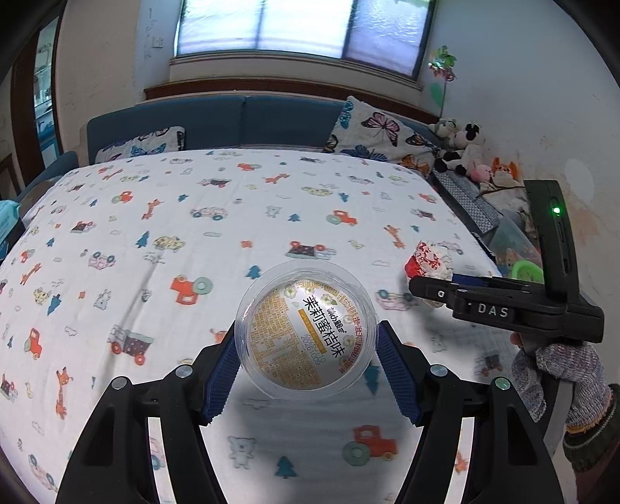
Who is nearer to the camera, the surface at (386, 438) or the surface at (250, 85)? Answer in a sentence.
The surface at (386, 438) is closer.
Say the depth of the surface at (316, 385). [cm] Answer in a sentence.
The camera is 9.7 cm from the surface at (316, 385).
Is the surface at (471, 240) less than 20 cm from the camera? Yes or no?
no
How far is the surface at (316, 385) away from the surface at (398, 381), in cm? Answer in a sentence.
I'd say 3.8 cm.
how far away is the surface at (220, 174) from the camera in this shot
[cm] Tell me briefly.
38.1 cm, roughly.
For this image, determine the depth of the surface at (398, 381). [cm] Answer in a sentence.
The surface at (398, 381) sits about 7.8 cm away.
What depth would a depth sensor at the camera report for the surface at (241, 318), in cm? Tell me briefly.
Approximately 10.8 cm.
How far off is the surface at (386, 438) from the surface at (241, 318), in cm? Answer in a sentence.
The distance is about 15.1 cm.
